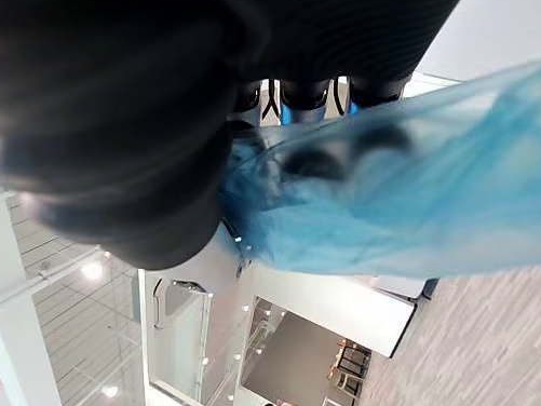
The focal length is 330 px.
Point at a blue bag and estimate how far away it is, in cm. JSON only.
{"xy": [495, 172], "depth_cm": 8.9}
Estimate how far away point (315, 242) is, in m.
0.11
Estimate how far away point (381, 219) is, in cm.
9.5
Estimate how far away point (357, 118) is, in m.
0.10
